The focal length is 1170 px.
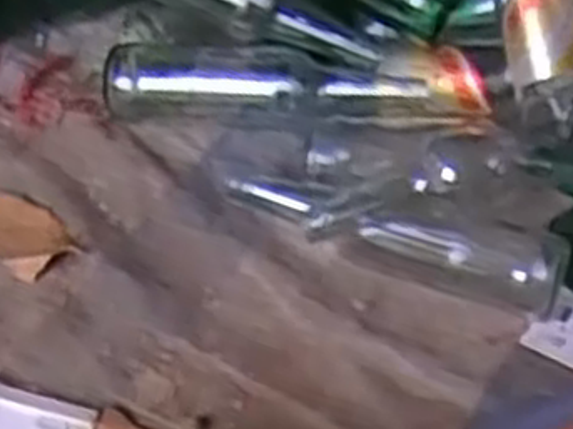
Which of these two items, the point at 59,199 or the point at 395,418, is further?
the point at 59,199

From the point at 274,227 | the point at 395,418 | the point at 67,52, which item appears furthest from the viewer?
the point at 67,52

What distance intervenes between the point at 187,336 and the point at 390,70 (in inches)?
10.69

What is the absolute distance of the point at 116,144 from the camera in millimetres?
973

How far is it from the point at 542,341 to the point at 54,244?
0.375 metres

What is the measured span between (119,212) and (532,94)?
335 mm

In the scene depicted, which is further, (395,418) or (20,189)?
(20,189)

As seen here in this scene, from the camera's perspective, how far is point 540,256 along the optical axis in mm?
891

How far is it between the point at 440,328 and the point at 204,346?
0.176 m

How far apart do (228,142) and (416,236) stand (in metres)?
0.198

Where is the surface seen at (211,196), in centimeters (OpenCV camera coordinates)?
(-6.0, -1.5, 93.9)

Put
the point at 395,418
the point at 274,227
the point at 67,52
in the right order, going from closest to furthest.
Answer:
the point at 395,418, the point at 274,227, the point at 67,52

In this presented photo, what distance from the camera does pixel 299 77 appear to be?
952mm

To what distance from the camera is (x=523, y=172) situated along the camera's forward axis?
0.902 metres

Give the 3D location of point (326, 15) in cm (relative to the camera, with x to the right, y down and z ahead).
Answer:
(3.2, -16.1, 94.8)

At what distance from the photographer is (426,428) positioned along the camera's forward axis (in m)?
0.820

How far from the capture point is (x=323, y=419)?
825mm

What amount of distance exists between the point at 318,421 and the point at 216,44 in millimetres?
325

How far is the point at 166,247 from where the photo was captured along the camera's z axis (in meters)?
0.918

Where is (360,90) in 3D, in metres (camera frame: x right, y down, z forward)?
(0.059, -0.099, 0.943)

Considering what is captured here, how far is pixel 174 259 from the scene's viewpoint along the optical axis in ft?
2.991

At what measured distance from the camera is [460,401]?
836mm
